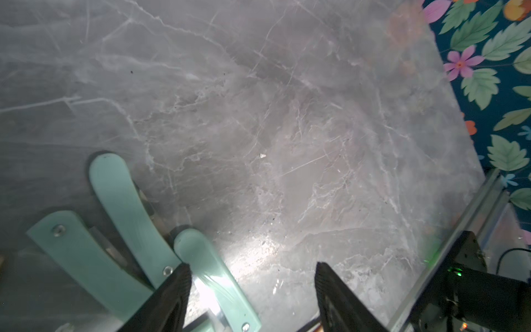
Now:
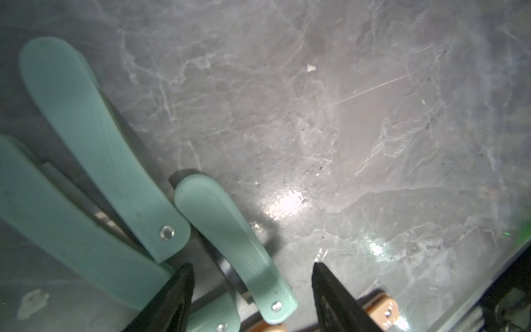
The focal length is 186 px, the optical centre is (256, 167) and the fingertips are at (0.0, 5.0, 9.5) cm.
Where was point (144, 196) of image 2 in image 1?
[154, 246]
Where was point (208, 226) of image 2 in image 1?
[196, 265]
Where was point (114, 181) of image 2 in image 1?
[136, 236]
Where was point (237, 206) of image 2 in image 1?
[216, 249]
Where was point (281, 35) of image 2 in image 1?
[243, 138]
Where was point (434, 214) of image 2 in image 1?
[360, 248]
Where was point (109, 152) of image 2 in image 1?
[136, 217]
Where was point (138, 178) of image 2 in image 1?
[152, 233]
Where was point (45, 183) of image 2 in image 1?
[92, 241]
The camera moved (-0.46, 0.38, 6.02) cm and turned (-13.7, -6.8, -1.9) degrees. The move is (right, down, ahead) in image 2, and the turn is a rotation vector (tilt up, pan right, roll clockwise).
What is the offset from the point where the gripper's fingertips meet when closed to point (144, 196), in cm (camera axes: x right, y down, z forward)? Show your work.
Match in image 1: (154, 246)
Lens distortion: small
Corrected for the turn = (154, 246) rotated by (13.7, 6.8, 1.9) degrees = (185, 192)
Shift in x = 185 − 144 = 41 px
Pixels from centre = 185 − 256 = -71 px
Depth = (focal length × move right − pixels from centre × move ahead) ÷ shift = (186 × (-0.46) − (-71) × 6.02) ÷ 41 = (-85.56 − (-427.42)) ÷ 41 = 341.86 ÷ 41 = 8.3 cm
Right of the camera = (x − centre x) × depth ÷ focal length = (144 − 256) × 8.3 ÷ 186 = -5.0 cm
Down from the camera = (y − centre y) × depth ÷ focal length = (196 − 167) × 8.3 ÷ 186 = 1.3 cm
Offset = (right, down, depth) − fingertips = (-5.0, 1.3, 8.3) − (0.0, 5.0, 9.5) = (-5.0, -3.7, -1.2) cm
Is that point where the fingertips would close? no
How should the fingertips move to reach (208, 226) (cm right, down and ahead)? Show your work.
Match in image 1: (196, 265)
Lens distortion: small, but non-square pixels can throw off triangulation
Depth by eye ≈ 9.6 cm
Right of the camera = (x − centre x) × depth ÷ focal length = (208 − 256) × 9.6 ÷ 186 = -2.5 cm
Down from the camera = (y − centre y) × depth ÷ focal length = (226 − 167) × 9.6 ÷ 186 = 3.0 cm
Offset = (right, down, depth) − fingertips = (-2.5, 3.0, 9.6) − (0.0, 5.0, 9.5) = (-2.5, -2.0, 0.1) cm
Is that point where the fingertips would close? no
